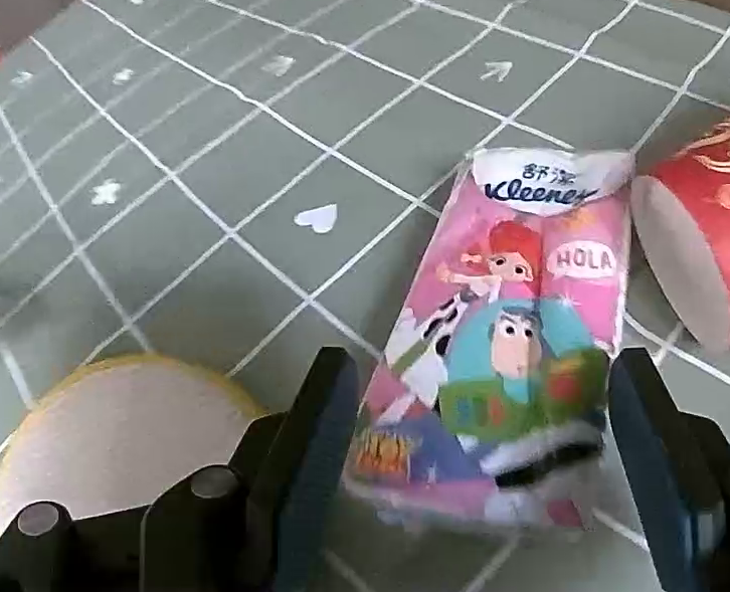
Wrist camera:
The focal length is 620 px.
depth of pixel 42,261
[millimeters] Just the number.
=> 238
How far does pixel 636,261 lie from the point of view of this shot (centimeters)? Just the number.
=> 16.6
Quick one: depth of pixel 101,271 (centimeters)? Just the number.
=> 22.4
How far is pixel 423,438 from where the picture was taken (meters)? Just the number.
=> 0.130
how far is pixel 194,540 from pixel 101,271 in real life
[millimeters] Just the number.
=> 174
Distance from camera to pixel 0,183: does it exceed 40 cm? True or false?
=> False
